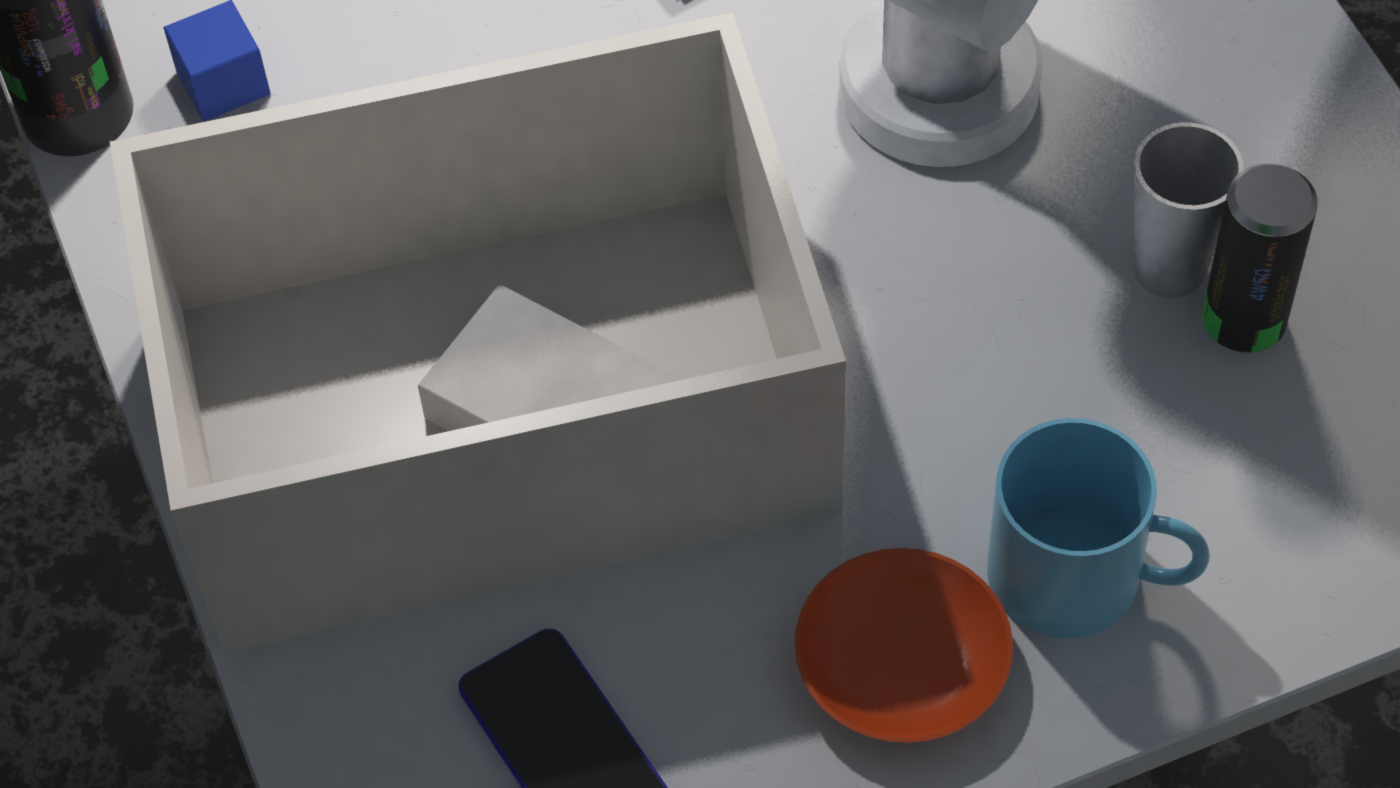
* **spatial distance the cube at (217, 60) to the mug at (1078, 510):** 0.64 m
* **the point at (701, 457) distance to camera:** 1.64 m
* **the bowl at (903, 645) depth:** 1.68 m
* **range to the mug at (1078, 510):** 1.73 m
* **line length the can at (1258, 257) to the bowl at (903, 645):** 0.31 m
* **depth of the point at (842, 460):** 1.68 m
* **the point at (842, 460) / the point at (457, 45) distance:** 0.45 m
